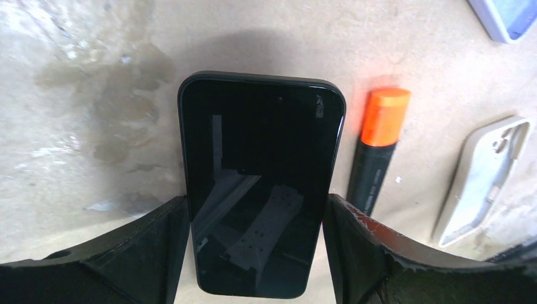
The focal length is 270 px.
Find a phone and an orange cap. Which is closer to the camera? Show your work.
Phone: at (261, 121), depth: about 12.1 cm
Orange cap: at (388, 98), depth: about 15.6 cm
Compare the depths: 12.1 < 15.6
Answer: phone
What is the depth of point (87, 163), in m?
0.120
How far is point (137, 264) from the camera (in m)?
0.085
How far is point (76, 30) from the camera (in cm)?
9.6
